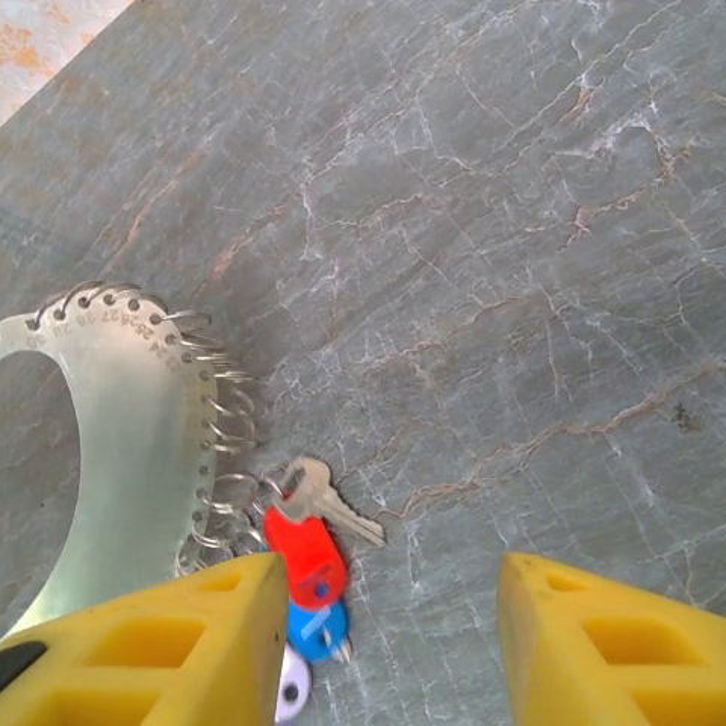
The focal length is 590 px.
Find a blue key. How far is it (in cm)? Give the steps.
Pixel: (316, 631)
Endpoints: (317, 611), (320, 661)
Size in the image = sqrt((320 - 317)**2 + (661 - 611)**2) = 50 px
Real size ~ 1.7 cm
Depth = focal length * real size / size in the image = 590 * 1.7 / 50 = 20.1 cm
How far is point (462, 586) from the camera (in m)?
0.185
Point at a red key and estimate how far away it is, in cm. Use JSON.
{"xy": [316, 570], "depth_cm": 20.7}
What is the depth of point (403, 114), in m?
0.270
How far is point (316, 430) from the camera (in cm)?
24.0
